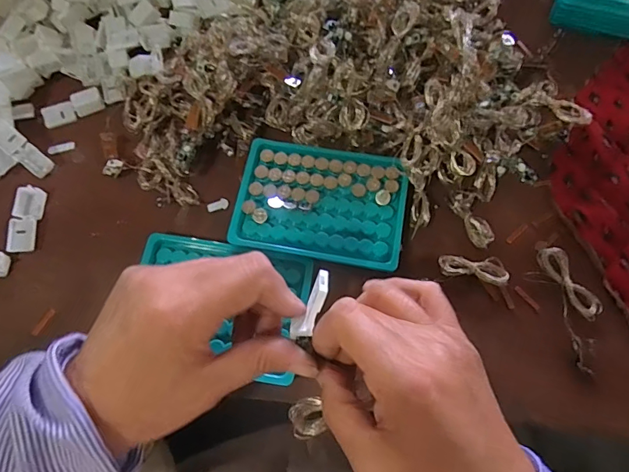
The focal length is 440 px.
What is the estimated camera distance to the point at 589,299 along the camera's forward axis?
0.326 meters

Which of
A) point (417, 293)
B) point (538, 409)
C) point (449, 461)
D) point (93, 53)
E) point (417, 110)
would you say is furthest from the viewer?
point (93, 53)

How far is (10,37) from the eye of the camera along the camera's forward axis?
401 millimetres

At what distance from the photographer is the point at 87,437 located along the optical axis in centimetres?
20.3

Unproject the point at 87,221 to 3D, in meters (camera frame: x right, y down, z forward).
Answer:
(-0.191, -0.012, 0.369)

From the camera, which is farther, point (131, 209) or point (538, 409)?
point (131, 209)

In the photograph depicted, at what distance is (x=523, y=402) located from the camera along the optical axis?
1.029 feet

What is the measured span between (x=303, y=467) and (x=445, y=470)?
186 mm

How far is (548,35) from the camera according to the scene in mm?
403

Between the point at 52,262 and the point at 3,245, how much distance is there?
0.136ft

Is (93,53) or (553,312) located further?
(93,53)

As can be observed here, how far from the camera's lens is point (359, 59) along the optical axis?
375 mm

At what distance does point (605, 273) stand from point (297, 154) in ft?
0.843

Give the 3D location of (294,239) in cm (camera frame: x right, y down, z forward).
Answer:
(-1.6, 0.3, 34.3)

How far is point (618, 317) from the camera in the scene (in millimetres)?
324

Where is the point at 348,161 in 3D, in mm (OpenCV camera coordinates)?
(28, -61, 358)

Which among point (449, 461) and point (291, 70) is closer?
point (449, 461)

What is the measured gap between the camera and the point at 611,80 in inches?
15.22

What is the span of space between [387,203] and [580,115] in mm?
178

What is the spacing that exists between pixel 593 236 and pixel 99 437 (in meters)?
0.358

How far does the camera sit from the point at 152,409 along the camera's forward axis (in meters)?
0.208

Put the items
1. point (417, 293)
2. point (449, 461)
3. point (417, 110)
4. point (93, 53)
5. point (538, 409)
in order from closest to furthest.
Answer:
1. point (449, 461)
2. point (417, 293)
3. point (538, 409)
4. point (417, 110)
5. point (93, 53)
